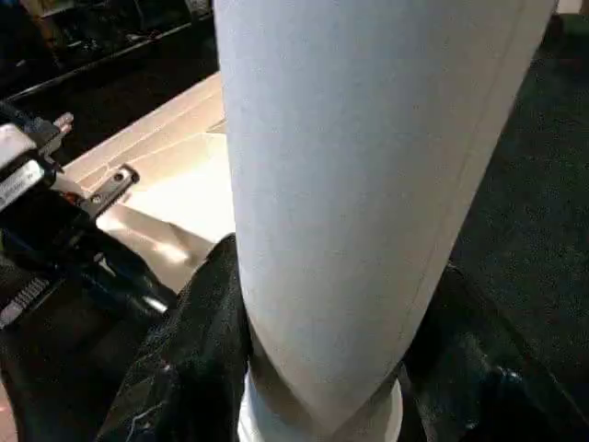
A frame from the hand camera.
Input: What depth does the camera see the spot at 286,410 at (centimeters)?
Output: 8.1 centimeters
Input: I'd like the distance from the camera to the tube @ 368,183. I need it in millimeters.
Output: 48 millimeters
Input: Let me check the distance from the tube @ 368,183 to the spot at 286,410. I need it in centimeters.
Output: 5.8 centimeters
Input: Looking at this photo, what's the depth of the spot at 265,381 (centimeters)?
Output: 8.0 centimeters
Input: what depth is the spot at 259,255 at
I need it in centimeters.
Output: 6.1 centimeters
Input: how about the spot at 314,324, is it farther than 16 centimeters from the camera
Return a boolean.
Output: false
